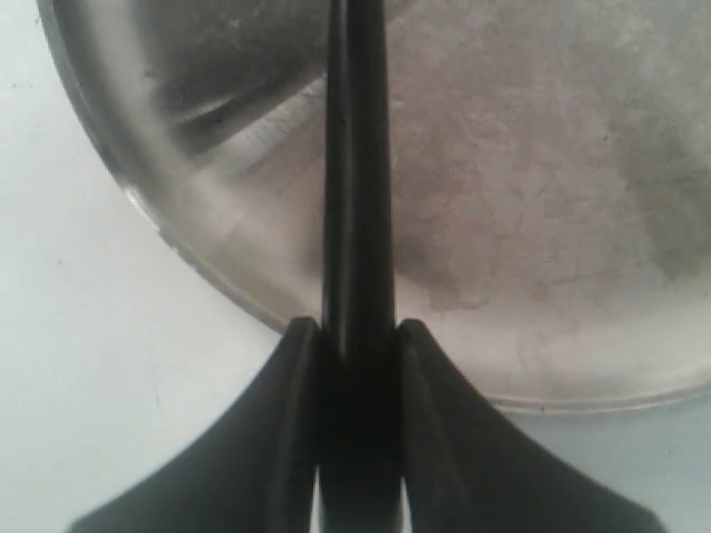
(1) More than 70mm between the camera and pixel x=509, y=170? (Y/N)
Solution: Y
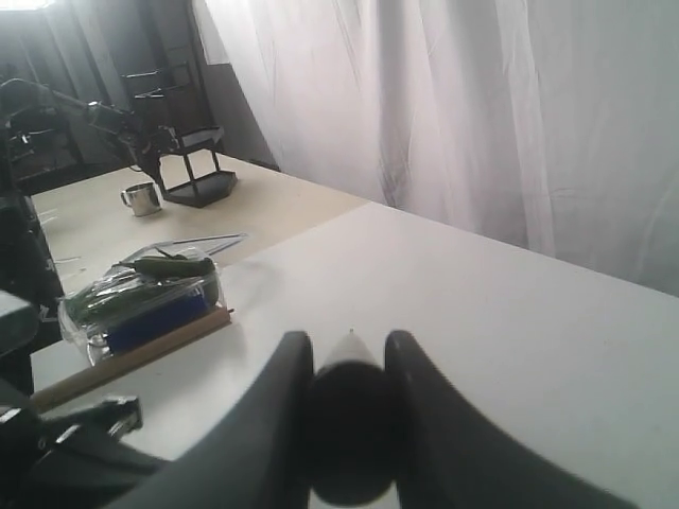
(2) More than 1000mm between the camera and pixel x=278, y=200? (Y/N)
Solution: Y
